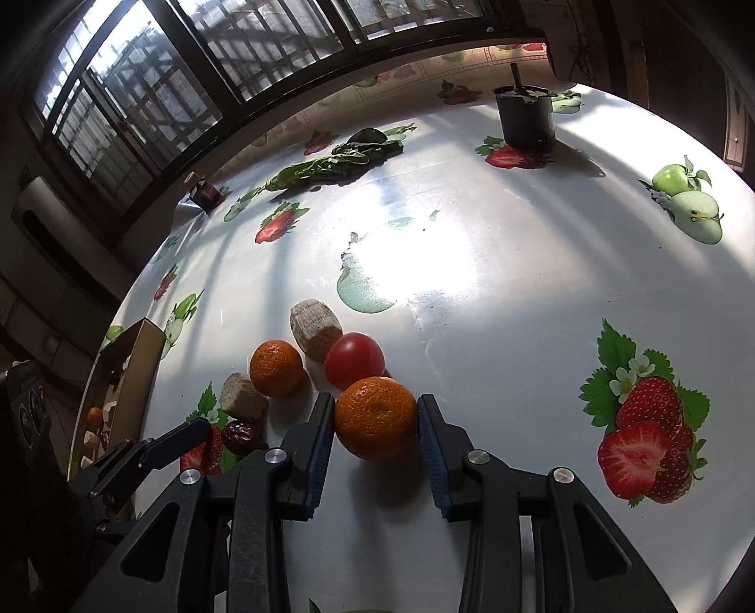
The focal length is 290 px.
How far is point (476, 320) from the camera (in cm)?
14.5
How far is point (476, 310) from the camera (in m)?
0.148
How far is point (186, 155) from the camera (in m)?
1.113
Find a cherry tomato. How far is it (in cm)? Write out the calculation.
Location: (355, 358)
Edges: (325, 369), (379, 348)
Apparent span = sqrt((379 - 325)**2 + (369 - 348)**2) = 58 px
True span ~ 2.9 cm
Distance = focal length * true span / apparent span = 290 * 2.9 / 58 = 14.5 cm
